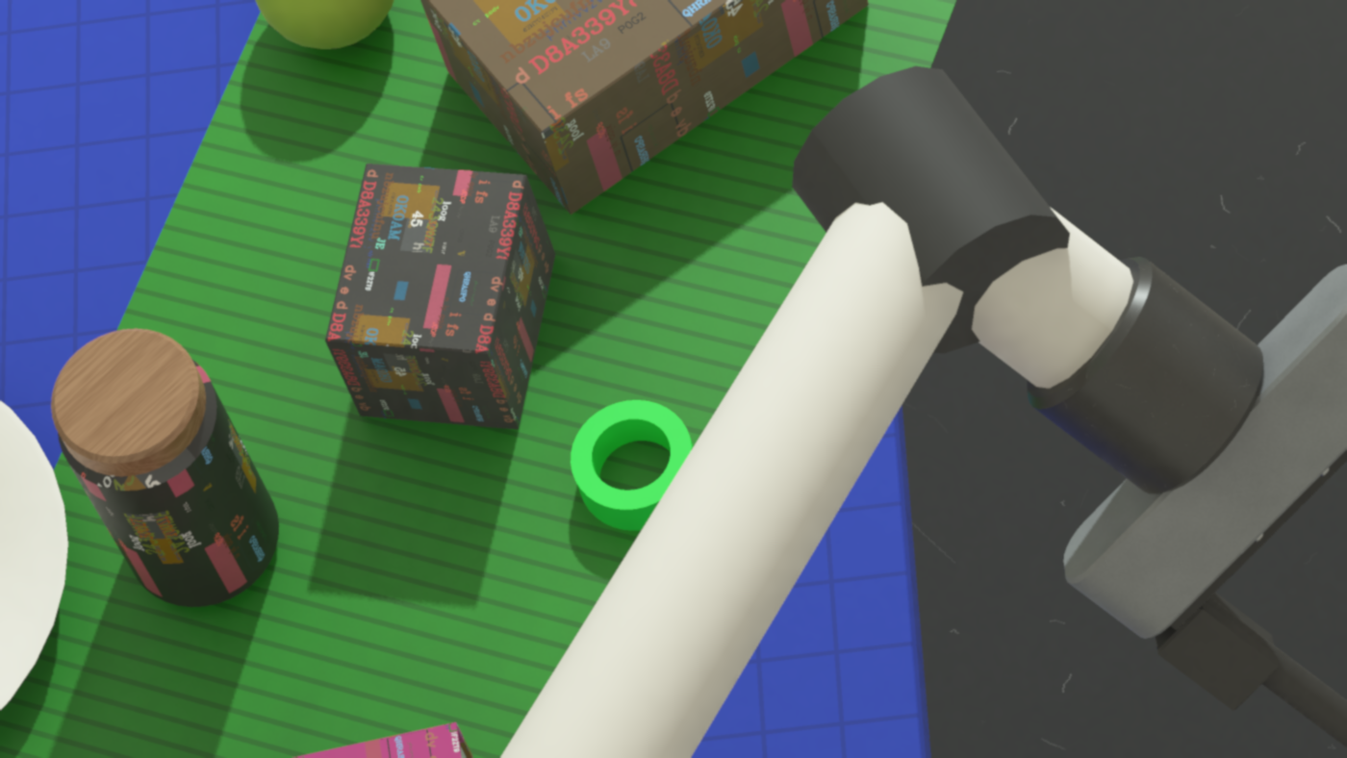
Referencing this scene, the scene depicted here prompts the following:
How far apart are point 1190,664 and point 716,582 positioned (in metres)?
0.246

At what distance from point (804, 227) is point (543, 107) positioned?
0.396 feet

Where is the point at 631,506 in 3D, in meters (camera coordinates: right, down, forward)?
(-0.017, 0.050, 1.933)

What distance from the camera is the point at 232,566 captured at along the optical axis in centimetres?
193.9

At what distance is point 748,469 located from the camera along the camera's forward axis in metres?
1.588

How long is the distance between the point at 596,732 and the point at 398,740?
1.185 feet

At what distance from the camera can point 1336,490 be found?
9.392ft

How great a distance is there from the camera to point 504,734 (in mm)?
1916

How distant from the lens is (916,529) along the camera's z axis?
9.496 feet

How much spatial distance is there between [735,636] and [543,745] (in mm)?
77

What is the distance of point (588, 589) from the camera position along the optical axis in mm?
1940

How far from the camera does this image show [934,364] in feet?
9.660

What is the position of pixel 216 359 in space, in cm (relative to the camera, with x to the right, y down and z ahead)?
(-18.9, -0.8, 201.8)

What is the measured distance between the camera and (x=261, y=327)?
6.631 ft

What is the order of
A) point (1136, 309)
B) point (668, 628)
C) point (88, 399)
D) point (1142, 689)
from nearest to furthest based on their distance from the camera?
point (668, 628)
point (1136, 309)
point (88, 399)
point (1142, 689)

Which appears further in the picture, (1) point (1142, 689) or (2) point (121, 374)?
(1) point (1142, 689)

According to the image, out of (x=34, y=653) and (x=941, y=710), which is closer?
(x=34, y=653)
